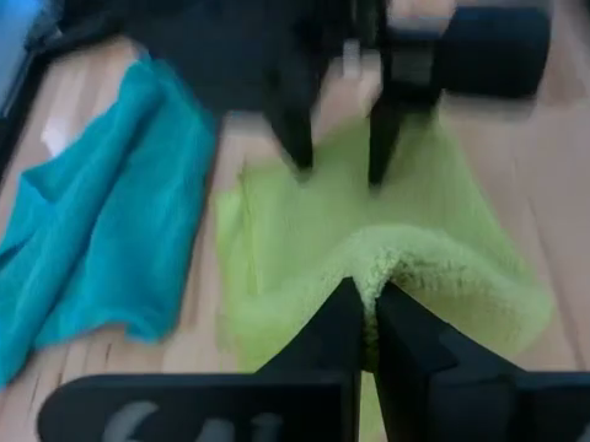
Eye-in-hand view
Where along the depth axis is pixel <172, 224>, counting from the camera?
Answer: About 0.281 meters
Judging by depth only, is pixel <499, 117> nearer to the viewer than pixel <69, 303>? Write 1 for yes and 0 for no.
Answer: 1
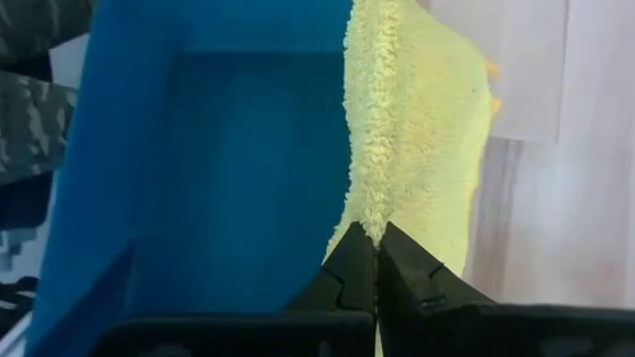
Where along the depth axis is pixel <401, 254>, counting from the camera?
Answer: About 0.082 meters
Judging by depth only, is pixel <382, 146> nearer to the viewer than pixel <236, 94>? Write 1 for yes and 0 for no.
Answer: 1
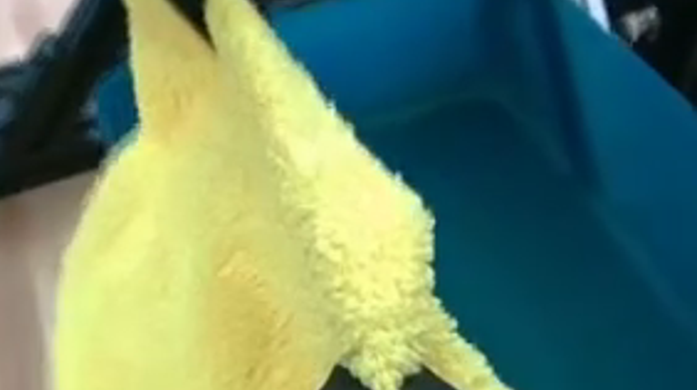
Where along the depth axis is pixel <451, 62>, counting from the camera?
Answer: About 0.400 meters
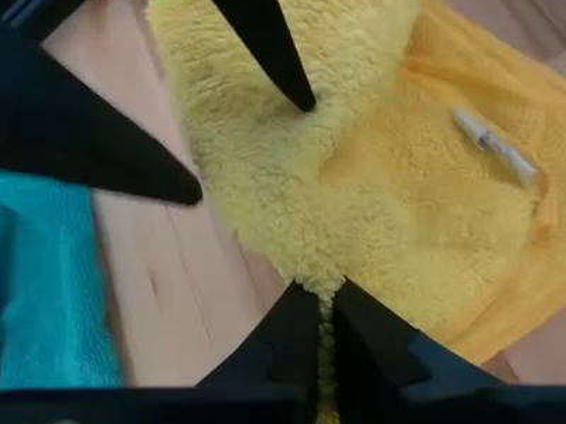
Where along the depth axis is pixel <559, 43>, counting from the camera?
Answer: About 0.168 meters
